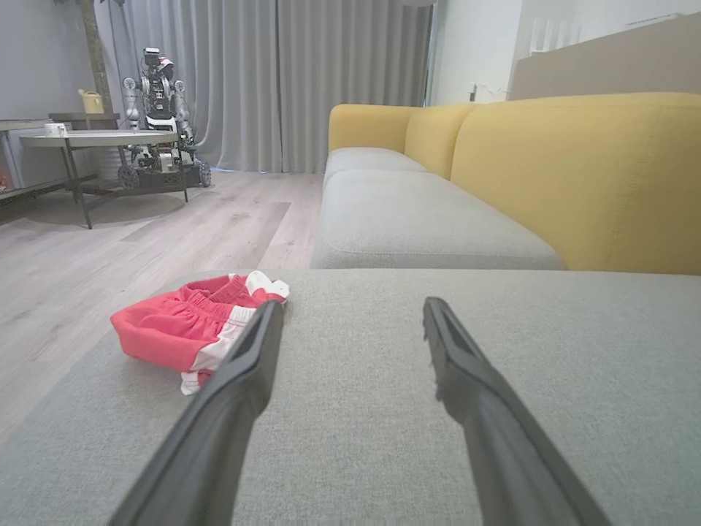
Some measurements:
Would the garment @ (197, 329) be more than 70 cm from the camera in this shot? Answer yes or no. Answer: No.
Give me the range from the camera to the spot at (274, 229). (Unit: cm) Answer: Approximately 192.2 cm.
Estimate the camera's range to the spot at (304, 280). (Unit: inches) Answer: Somewhere near 20.7 in.
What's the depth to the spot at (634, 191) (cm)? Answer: Approximately 68.2 cm.
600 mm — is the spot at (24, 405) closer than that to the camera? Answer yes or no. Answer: No.
